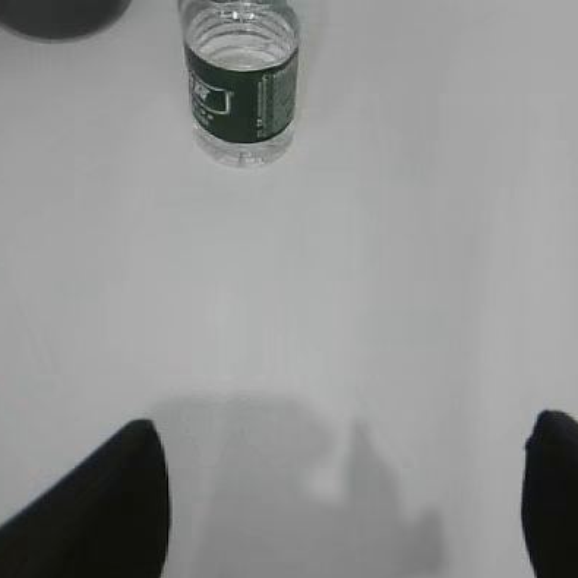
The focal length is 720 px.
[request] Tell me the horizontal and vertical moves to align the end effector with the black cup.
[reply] Depth aside, aligning with the black cup needs a move of 16.7 cm left and 5.7 cm up.
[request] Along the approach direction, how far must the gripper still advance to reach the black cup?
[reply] The approach-axis offset between the TCP and the black cup is 38.0 cm.
